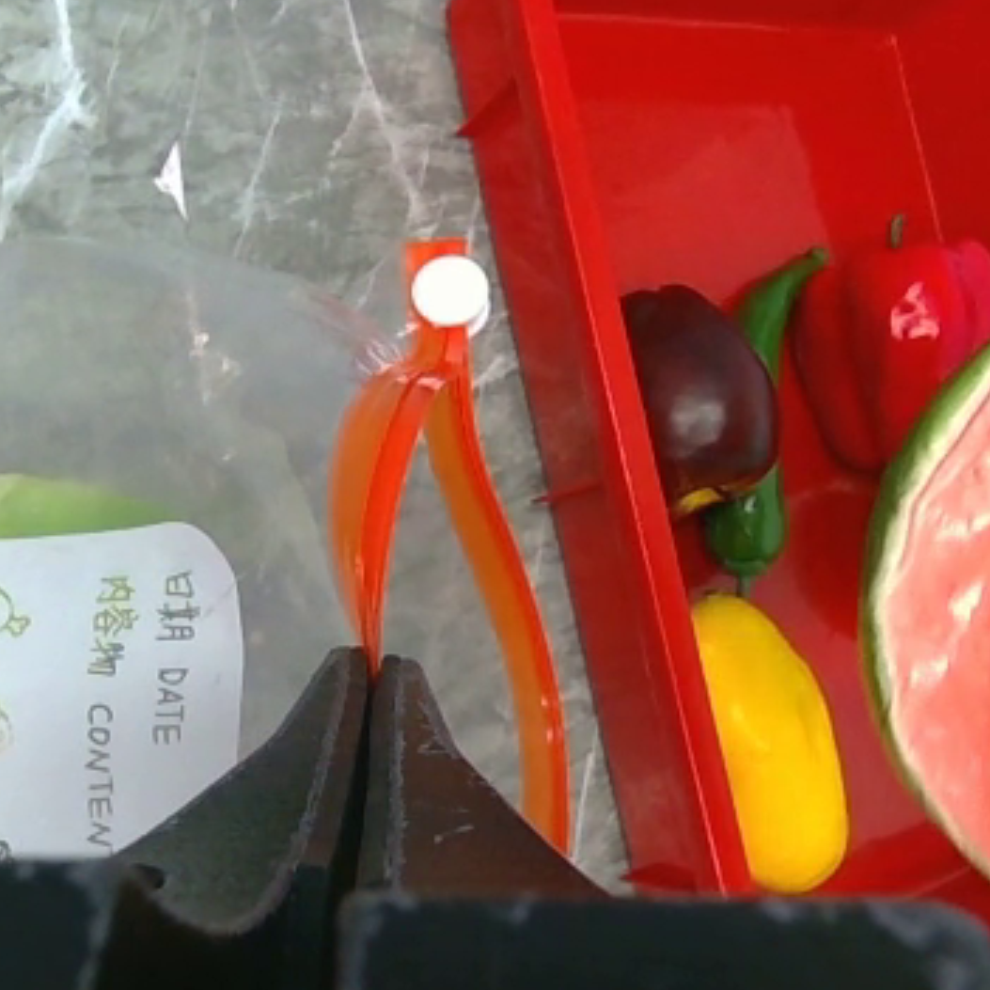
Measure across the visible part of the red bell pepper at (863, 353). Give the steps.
True span ≈ 8.7 cm
Opposite edges: (813, 414), (956, 243)
Span in pixels = sqrt((956 - 813)^2 + (414 - 243)^2) = 223 px
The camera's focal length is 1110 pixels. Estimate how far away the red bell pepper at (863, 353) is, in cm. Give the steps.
Distance from the camera = focal length * true span / span in pixels = 1110 * 8.7 / 223 = 43.3 cm
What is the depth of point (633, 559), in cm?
35.8
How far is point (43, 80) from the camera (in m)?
0.368
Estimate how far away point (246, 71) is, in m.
0.400
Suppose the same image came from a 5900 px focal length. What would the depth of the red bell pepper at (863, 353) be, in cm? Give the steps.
Distance from the camera = focal length * true span / span in pixels = 5900 * 8.7 / 223 = 230.2 cm
